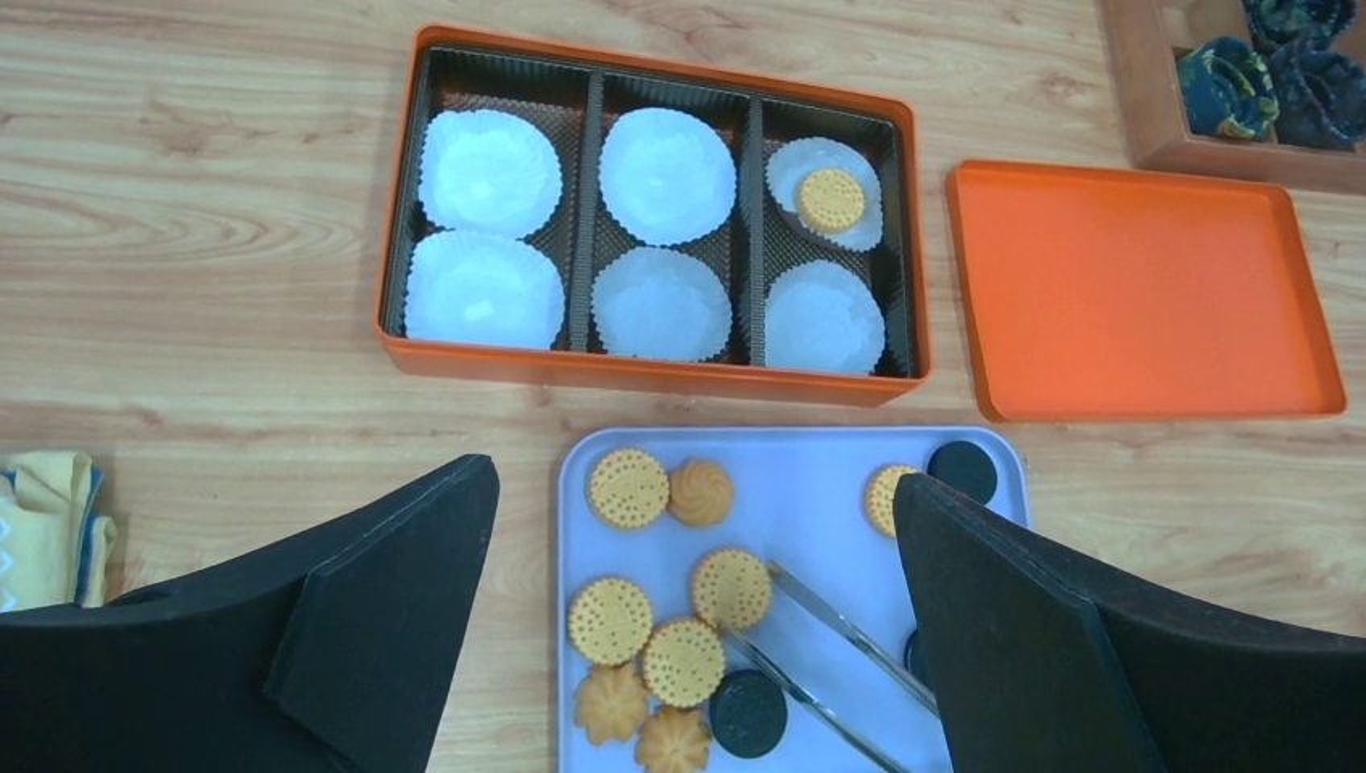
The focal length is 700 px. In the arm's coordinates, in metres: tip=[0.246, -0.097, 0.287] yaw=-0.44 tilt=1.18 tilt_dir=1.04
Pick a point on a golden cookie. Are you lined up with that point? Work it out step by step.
Golden cookie: pixel (609, 607)
Where the gripper would land, going straight down: (596, 556)
Offset right in the image ≈ 0.009 m
Offset up in the image ≈ -0.028 m
Image right, in the arm's axes = (cos(yaw), sin(yaw)) = (cos(-0.44), sin(-0.44)) = (0.905, -0.426)
Image up, in the arm's axes = (-sin(yaw), cos(yaw)) = (0.426, 0.905)
Move = offset right × image right + offset up × image up = 0.009 × (0.905, -0.426) + (-0.028) × (0.426, 0.905) = (-0.004, -0.029) m
Goal = tip + move = (0.246, -0.097) + (-0.004, -0.029) = (0.242, -0.126) m
Length of the move = √((-0.004)² + (-0.029)²) = 0.029 m
Lined up (within 0.02 m)? 0.029 ≥ 0.02, so no
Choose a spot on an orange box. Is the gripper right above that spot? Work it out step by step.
Orange box: pixel (561, 84)
Where the gripper would land, going straight down: (596, 556)
Offset right in the image ≈ -0.041 m
Offset up in the image ≈ 0.290 m
Image right, in the arm's axes = (cos(yaw), sin(yaw)) = (cos(-0.44), sin(-0.44)) = (0.905, -0.426)
Image up, in the arm's axes = (-sin(yaw), cos(yaw)) = (0.426, 0.905)
Move = offset right × image right + offset up × image up = -0.041 × (0.905, -0.426) + 0.290 × (0.426, 0.905) = (0.086, 0.280) m
Goal = tip + move = (0.246, -0.097) + (0.086, 0.280) = (0.332, 0.183) m
Length of the move = √(0.086² + 0.280²) = 0.293 m
Lined up (within 0.02 m)? 0.293 ≥ 0.02, so no
